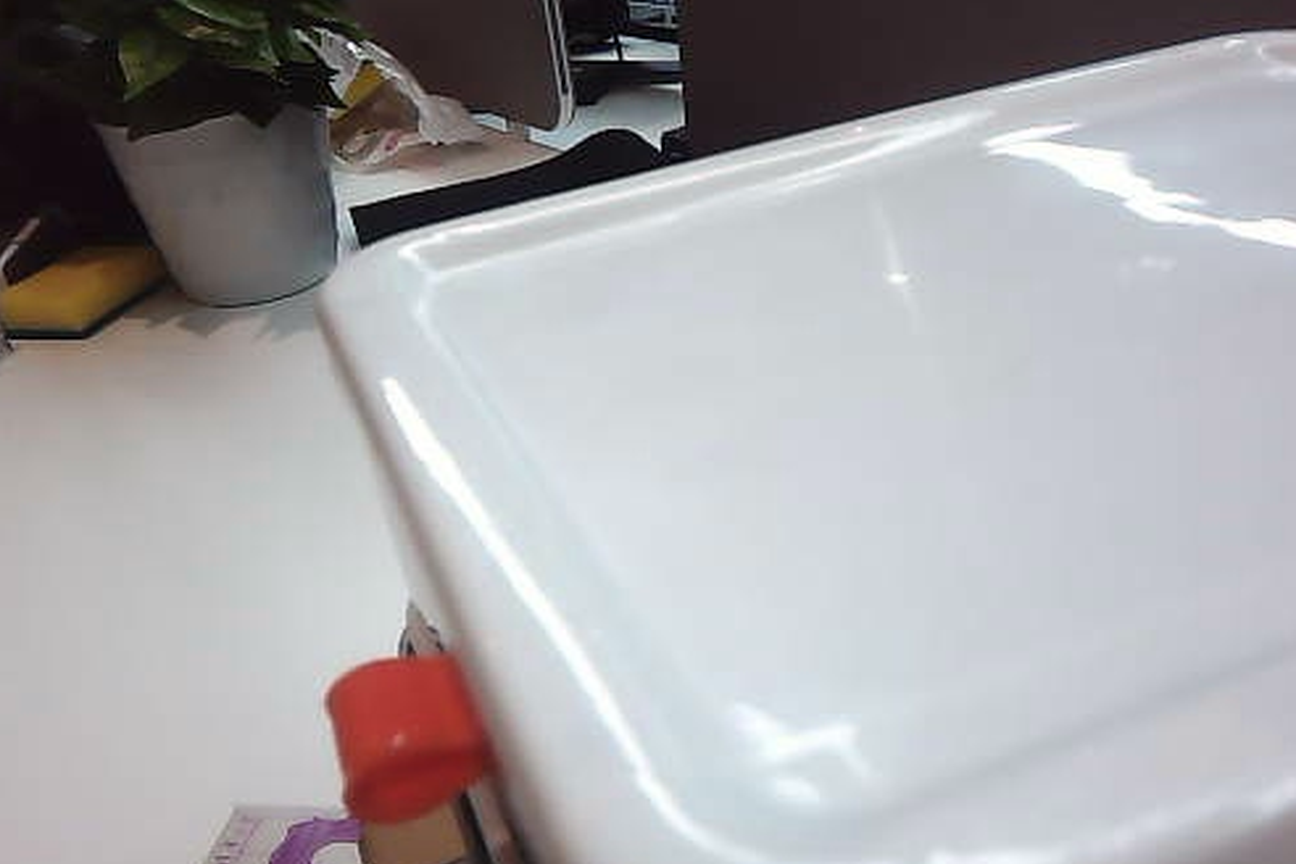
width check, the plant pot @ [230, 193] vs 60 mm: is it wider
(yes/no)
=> yes
